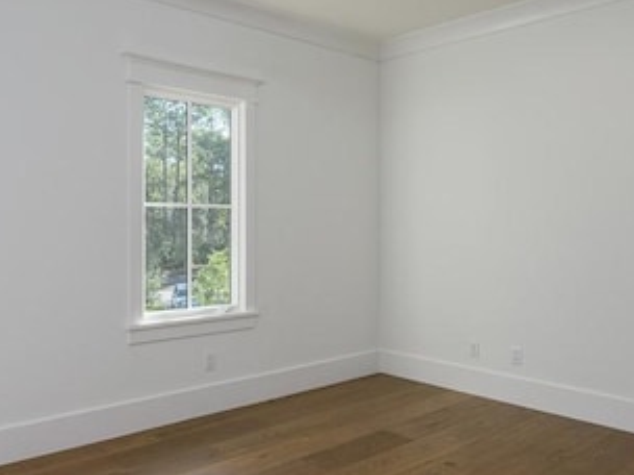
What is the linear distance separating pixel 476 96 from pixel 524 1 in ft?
2.36

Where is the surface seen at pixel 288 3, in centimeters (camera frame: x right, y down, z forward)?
(-19, -157, 423)

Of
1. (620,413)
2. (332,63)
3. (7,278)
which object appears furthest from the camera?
(332,63)

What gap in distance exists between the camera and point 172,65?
12.8 ft

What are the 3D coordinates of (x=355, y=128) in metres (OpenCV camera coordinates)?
(0.30, -0.88, 5.12)

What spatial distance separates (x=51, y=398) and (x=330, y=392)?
2016 mm

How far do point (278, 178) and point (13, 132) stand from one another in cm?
184

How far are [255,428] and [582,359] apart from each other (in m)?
2.11

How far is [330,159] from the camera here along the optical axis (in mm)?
4924

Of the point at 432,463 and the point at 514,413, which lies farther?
the point at 514,413

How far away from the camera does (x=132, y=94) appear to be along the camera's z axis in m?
3.73

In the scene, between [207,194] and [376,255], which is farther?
[376,255]

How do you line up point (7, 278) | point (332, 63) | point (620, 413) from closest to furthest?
point (7, 278), point (620, 413), point (332, 63)

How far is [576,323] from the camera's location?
13.7ft

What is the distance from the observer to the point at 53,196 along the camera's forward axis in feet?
11.2

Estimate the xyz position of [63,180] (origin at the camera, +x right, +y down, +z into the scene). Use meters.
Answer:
(-1.40, -0.32, 3.45)

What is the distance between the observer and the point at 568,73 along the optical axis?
13.8 feet

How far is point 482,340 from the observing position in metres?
4.67

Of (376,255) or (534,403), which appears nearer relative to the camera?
(534,403)

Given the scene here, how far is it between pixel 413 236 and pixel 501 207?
2.57 ft

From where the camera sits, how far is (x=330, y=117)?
16.1 feet

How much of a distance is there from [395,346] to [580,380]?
1.50 m

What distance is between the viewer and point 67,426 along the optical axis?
11.4 feet
